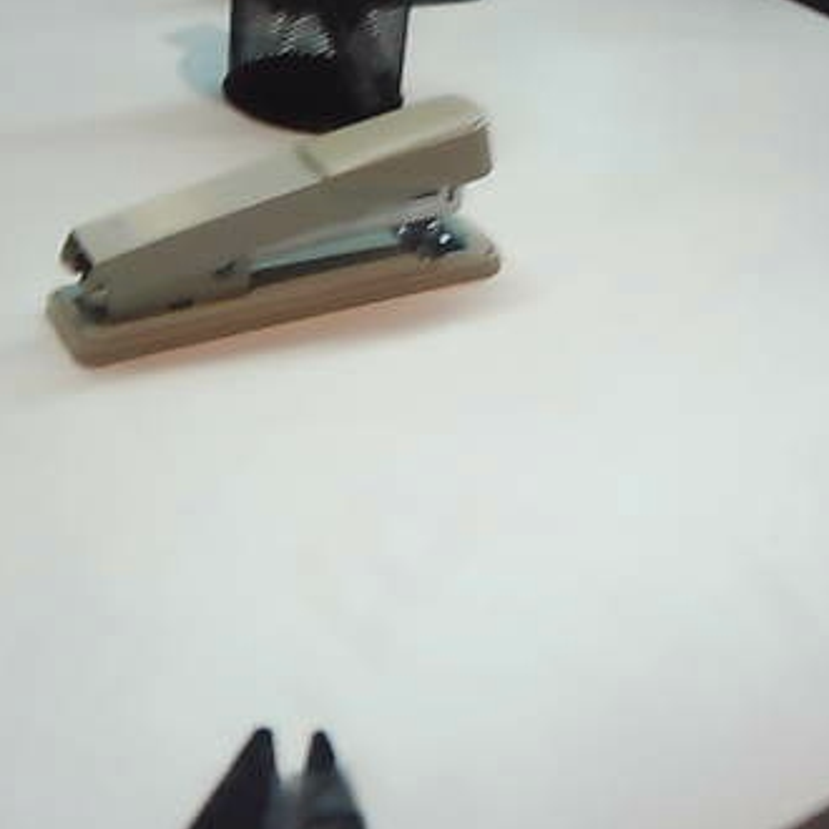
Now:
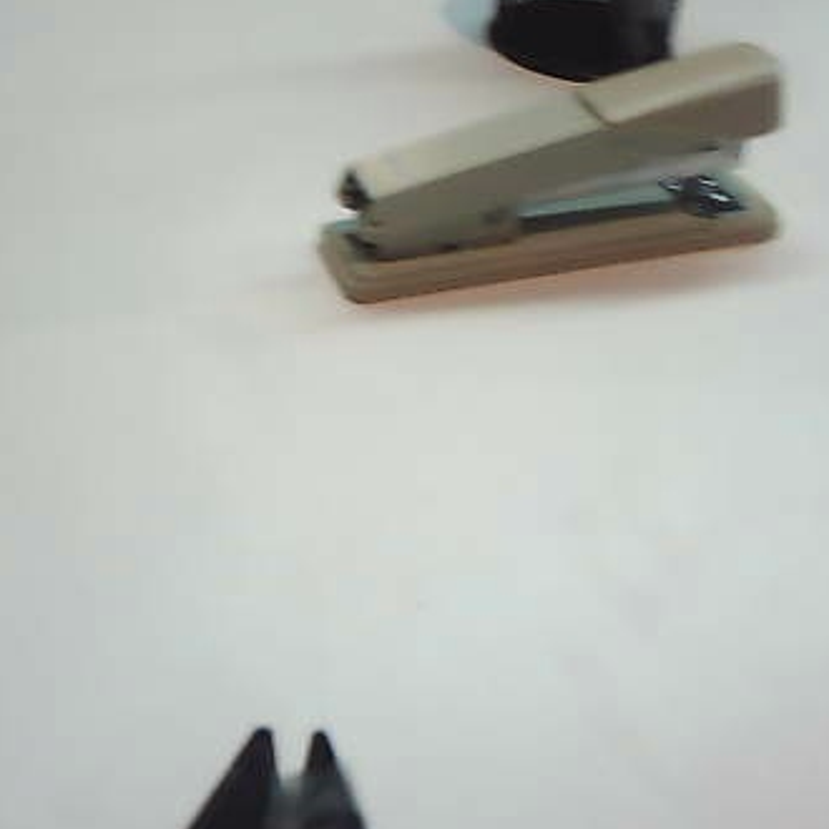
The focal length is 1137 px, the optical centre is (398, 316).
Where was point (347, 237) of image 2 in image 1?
[76, 302]
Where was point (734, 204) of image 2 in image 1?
[458, 244]
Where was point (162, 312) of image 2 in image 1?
out of view
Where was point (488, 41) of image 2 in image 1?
[225, 98]
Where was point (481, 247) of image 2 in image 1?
[214, 302]
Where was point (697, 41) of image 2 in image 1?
[415, 92]
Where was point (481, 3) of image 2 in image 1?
[219, 60]
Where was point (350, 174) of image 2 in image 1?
[74, 240]
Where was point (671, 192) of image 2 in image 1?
[398, 236]
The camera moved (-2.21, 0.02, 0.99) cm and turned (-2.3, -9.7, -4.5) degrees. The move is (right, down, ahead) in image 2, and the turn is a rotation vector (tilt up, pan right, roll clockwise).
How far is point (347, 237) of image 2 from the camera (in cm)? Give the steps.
In image 1: (76, 302)
Lens distortion: small
With the camera's turn undone = (76, 302) rotated by (2.3, 9.7, 4.5) degrees = (279, 240)
Parallax in x = 279 − 347 = -68 px
Pixels from centre = 279 − 398 = -119 px
Depth = (focal length × move right − pixels from centre × move ahead) / parallax = (1137 × (-2.21) − (-119) × 0.99) / (-68) = (-2512.77 − (-117.81)) / (-68) = -2394.96 / (-68) = 35.2 cm
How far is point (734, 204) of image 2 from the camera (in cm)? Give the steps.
In image 1: (458, 244)
Lens distortion: small
With the camera's turn undone = (458, 244) rotated by (2.3, 9.7, 4.5) degrees = (663, 208)
Parallax in x = 663 − 734 = -71 px
Pixels from centre = 663 − 398 = 265 px
Depth = (focal length × move right − pixels from centre × move ahead) / parallax = (1137 × (-2.21) − 265 × 0.99) / (-71) = (-2512.77 − 262.35) / (-71) = -2775.12 / (-71) = 39.1 cm
